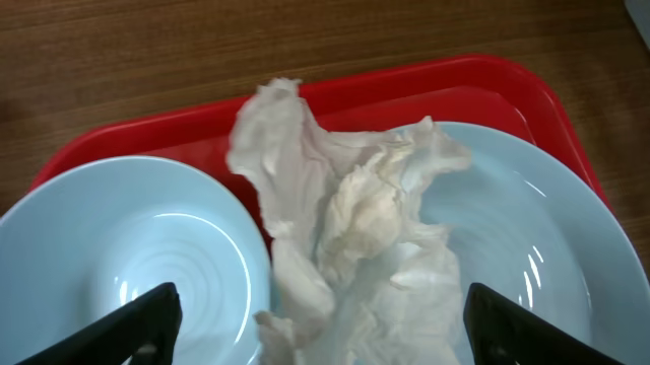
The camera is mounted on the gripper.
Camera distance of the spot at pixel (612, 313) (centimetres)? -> 16.4
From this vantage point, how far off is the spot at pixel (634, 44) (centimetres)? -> 23.3
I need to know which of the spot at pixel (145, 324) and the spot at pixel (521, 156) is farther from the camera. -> spot at pixel (521, 156)
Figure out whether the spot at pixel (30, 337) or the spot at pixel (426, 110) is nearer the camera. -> spot at pixel (30, 337)
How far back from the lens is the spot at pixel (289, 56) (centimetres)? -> 21.8
